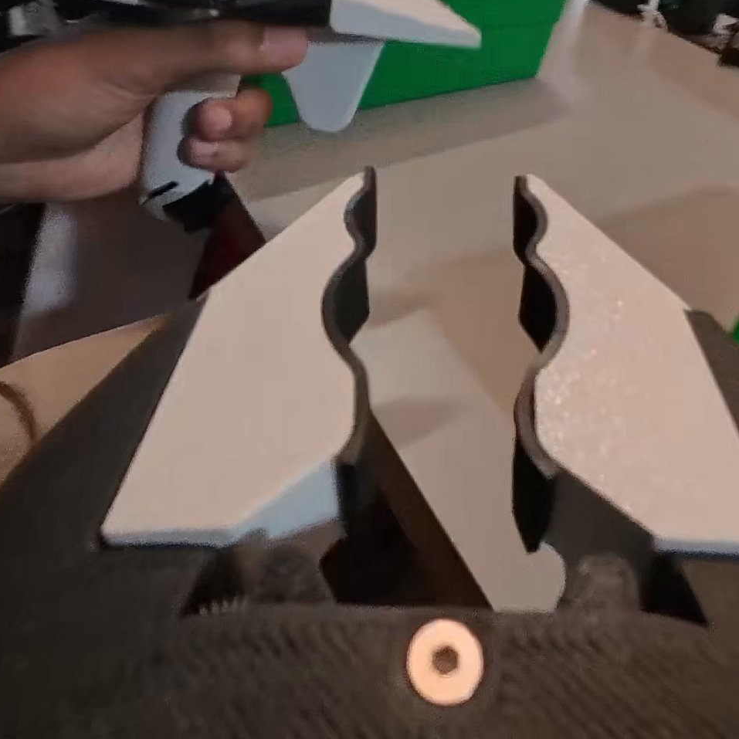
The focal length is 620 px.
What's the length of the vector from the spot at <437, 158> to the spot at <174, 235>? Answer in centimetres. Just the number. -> 56.9
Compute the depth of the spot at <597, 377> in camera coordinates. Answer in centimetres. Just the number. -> 8.0
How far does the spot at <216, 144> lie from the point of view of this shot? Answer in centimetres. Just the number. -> 25.6
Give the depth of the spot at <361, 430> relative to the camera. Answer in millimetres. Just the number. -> 78
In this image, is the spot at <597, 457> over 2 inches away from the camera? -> Yes
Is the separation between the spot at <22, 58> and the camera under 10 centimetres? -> No
